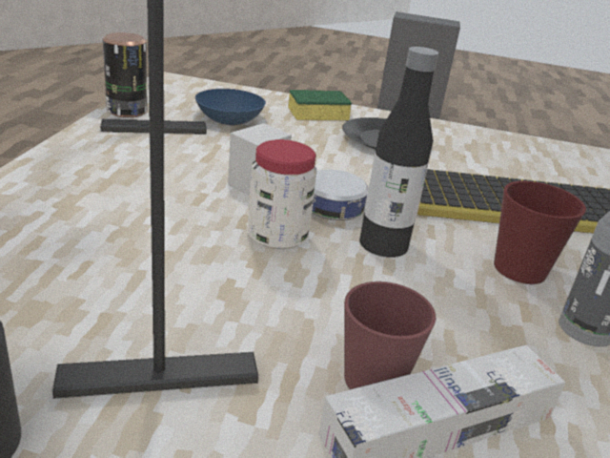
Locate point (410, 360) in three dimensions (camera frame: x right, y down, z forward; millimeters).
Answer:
(83, 104, 481)

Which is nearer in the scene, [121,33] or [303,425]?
[303,425]

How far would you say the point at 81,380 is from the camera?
47.6cm

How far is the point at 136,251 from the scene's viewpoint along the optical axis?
660mm

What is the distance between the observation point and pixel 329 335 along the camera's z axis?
575 millimetres

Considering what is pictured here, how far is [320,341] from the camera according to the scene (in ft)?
1.858

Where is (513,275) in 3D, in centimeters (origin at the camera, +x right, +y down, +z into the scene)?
(23.6, 5.2, 69.0)

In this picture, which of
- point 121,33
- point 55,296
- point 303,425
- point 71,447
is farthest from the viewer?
point 121,33

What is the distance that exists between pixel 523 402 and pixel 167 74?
963 millimetres

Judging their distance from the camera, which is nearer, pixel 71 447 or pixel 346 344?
pixel 71 447

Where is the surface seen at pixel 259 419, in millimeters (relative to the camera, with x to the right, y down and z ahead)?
(-36, 149, 478)

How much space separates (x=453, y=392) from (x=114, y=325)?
0.301m

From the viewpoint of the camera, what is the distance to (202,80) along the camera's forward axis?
120.4cm

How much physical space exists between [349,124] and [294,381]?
613 millimetres

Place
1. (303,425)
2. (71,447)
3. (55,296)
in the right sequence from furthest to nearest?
(55,296)
(303,425)
(71,447)

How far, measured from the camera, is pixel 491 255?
0.738 m

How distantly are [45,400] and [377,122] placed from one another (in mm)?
756

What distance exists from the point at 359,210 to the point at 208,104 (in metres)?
0.405

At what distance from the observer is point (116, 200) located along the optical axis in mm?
751

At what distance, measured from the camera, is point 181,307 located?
0.586 m

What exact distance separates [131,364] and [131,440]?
0.069 meters

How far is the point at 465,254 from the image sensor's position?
0.733 m

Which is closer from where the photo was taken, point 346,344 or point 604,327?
point 346,344
